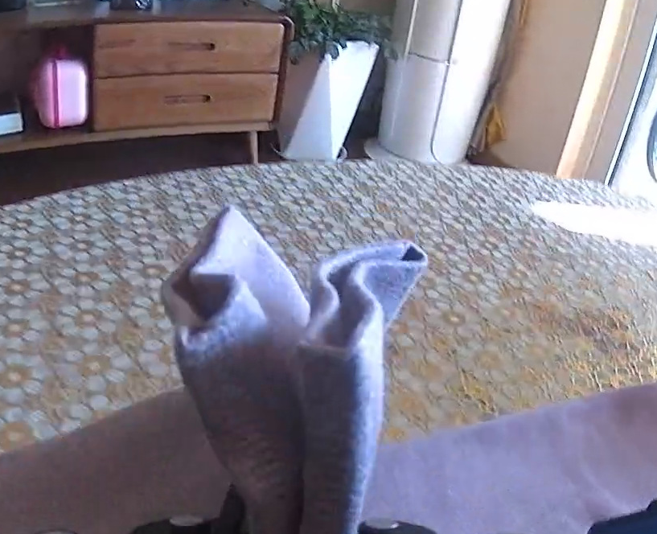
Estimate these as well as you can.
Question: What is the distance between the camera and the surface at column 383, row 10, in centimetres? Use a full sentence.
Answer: Along the camera's viewing axis, the surface at column 383, row 10 is 176.7 cm out.

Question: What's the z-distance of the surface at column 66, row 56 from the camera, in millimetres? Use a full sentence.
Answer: In camera coordinates, the surface at column 66, row 56 has a depth of 1345 mm.

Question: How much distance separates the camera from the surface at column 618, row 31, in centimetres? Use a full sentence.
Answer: The surface at column 618, row 31 is at a depth of 151.1 cm.

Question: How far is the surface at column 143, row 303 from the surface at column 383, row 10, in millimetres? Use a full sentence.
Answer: A string stretched from the surface at column 143, row 303 to the surface at column 383, row 10 would measure 1650 mm.

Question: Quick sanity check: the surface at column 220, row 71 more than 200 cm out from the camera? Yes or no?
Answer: no

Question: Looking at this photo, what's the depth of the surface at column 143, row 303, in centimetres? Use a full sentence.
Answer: The z-distance from the camera to the surface at column 143, row 303 is 37.2 cm.

